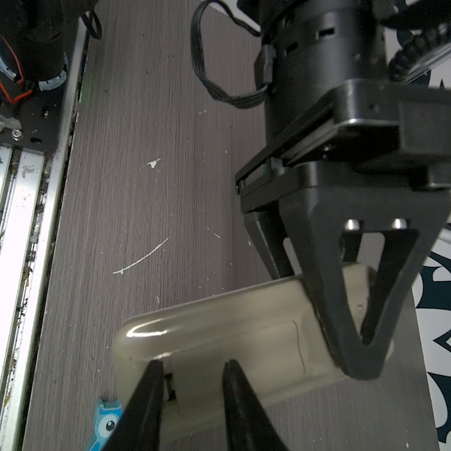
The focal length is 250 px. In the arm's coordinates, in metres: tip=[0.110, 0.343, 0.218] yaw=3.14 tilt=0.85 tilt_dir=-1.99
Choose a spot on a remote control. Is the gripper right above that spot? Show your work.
Remote control: at (222, 332)
Going straight down, the gripper lands at: (187, 370)
Error right in the picture ≈ 0.013 m
Error up in the picture ≈ 0.013 m
Picture right, in the arm's axes = (cos(yaw), sin(yaw)) = (cos(3.14), sin(3.14)) = (-1.000, 0.002)
Picture up, in the arm's axes = (-sin(yaw), cos(yaw)) = (-0.002, -1.000)
Move = error right × picture right + error up × picture up = 0.013 × (-1.000, 0.002) + 0.013 × (-0.002, -1.000) = (-0.013, -0.013) m
Goal = tip + move = (0.110, 0.343) + (-0.013, -0.013) = (0.097, 0.330) m
Distance to move = √((-0.013)² + (-0.013)²) = 0.018 m
Lined up (within 0.02 m)? 0.018 < 0.02, so yes
